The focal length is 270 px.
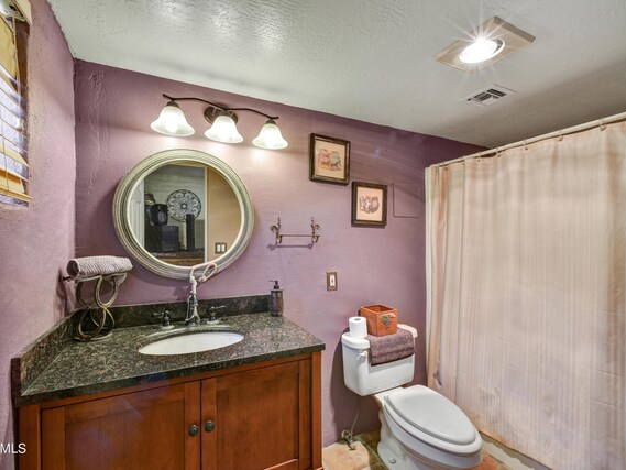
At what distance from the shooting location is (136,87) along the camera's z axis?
1.28m

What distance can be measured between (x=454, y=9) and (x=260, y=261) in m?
1.34

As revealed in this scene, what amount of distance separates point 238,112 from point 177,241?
77 centimetres

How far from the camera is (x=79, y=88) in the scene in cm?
117

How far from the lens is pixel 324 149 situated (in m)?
1.72

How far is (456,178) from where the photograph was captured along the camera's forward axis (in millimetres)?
1926

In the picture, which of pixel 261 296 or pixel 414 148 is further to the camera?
pixel 414 148

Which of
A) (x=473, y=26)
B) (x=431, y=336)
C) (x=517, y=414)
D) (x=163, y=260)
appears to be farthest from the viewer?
(x=431, y=336)

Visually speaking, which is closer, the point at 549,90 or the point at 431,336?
the point at 549,90

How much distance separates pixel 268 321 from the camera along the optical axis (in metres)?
1.39

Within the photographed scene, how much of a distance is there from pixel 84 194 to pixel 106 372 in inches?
31.8

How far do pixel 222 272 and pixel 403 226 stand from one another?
1.33 m

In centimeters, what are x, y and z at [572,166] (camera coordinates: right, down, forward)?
(127, -33, 141)

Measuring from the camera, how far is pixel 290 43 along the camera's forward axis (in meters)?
1.10

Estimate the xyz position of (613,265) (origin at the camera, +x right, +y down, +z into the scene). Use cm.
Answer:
(134, 14, 130)

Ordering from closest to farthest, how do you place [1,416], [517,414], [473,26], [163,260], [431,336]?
1. [1,416]
2. [473,26]
3. [163,260]
4. [517,414]
5. [431,336]

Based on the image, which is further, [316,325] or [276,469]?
[316,325]

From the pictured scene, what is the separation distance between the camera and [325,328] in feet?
5.65

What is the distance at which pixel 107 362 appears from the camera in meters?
0.89

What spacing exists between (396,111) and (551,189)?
926 mm

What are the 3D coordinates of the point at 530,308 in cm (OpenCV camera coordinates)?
(117, 40, 155)

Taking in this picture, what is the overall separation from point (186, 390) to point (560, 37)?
1.90 metres

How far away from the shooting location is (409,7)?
0.96 m
